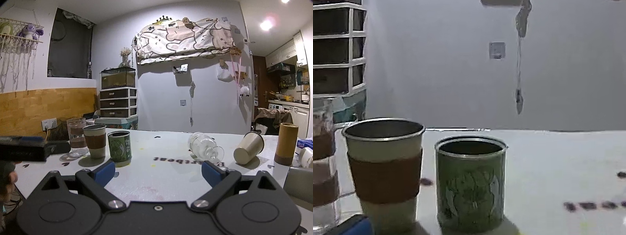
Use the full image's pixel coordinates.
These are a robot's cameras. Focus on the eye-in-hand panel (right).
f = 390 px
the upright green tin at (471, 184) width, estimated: 7 centimeters
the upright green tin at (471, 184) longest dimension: 10 centimeters
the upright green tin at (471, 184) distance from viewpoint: 37 centimeters
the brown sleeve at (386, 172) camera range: 35 centimeters
